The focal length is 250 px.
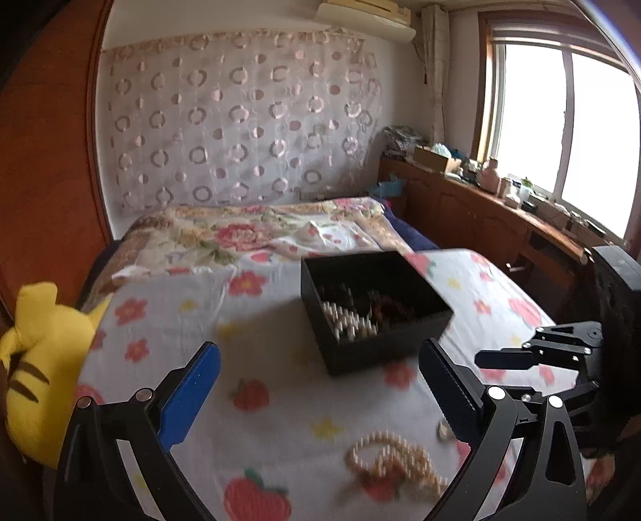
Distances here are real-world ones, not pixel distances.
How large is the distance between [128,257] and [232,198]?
1.27m

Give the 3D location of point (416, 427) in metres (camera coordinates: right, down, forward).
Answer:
(0.083, 0.134, 0.172)

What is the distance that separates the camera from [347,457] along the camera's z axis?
5.95 inches

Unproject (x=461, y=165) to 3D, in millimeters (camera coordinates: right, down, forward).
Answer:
(1102, -839, 1563)

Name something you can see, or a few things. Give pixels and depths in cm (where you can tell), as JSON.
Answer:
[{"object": "pearl necklace", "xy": [394, 461]}, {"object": "wooden cabinet", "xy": [500, 224], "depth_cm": 111.2}, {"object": "black open box", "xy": [376, 308], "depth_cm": 26.7}, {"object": "yellow plush toy", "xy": [37, 360]}]

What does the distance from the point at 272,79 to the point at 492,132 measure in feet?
5.86

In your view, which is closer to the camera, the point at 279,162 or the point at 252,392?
the point at 252,392

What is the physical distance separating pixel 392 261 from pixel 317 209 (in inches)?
42.02

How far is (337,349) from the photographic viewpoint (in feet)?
0.62

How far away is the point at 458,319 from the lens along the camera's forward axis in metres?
0.29

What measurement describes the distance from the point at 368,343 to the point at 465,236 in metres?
1.52

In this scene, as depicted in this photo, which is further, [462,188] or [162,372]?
[462,188]

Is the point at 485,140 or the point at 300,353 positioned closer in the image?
the point at 300,353

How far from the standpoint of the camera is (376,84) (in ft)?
5.43

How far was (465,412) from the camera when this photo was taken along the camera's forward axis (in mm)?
60

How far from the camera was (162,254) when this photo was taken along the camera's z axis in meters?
0.80

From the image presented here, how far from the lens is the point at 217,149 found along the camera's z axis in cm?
161.3

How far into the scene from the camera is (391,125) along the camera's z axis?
6.337 ft
